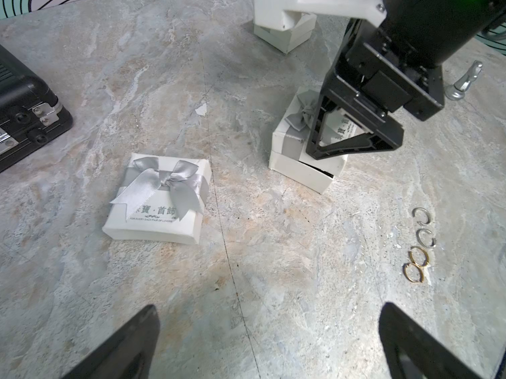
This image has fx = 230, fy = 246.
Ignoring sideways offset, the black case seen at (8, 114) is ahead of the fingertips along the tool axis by 0.150 m.
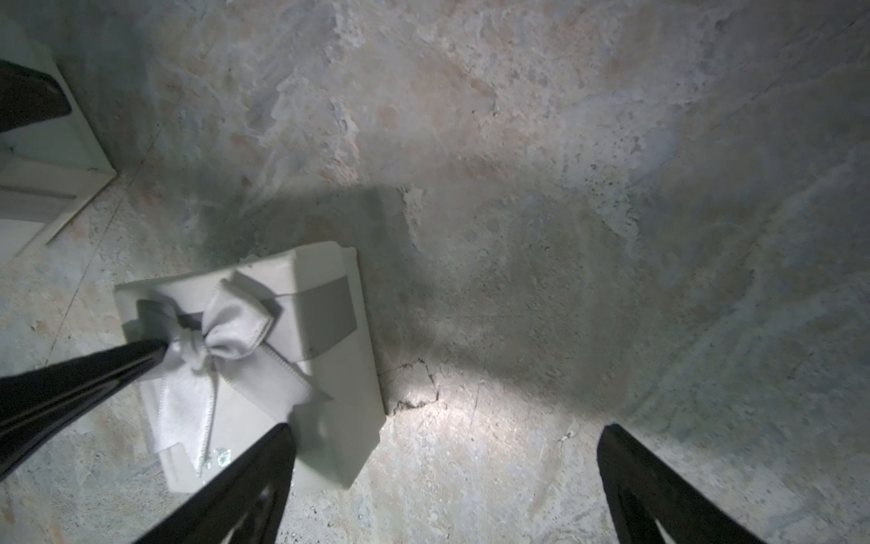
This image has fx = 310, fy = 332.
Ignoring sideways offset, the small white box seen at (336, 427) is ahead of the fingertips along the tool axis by 0.006 m.
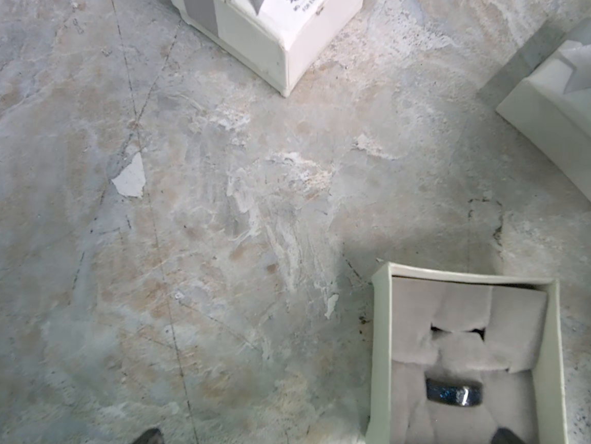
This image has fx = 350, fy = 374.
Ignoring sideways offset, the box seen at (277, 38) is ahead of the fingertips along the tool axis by 0.111 m.
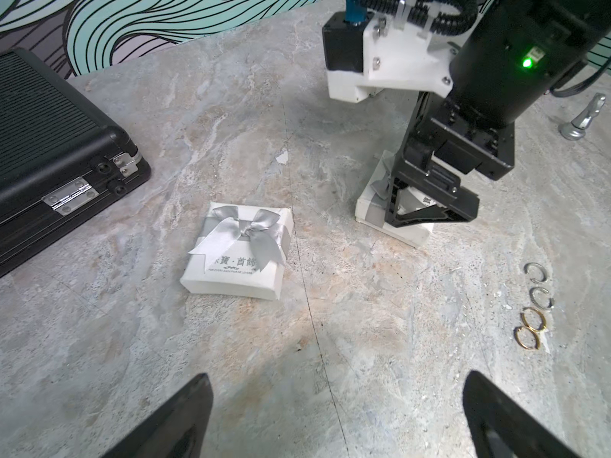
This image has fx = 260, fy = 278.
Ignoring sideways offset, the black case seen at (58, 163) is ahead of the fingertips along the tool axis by 0.160 m.
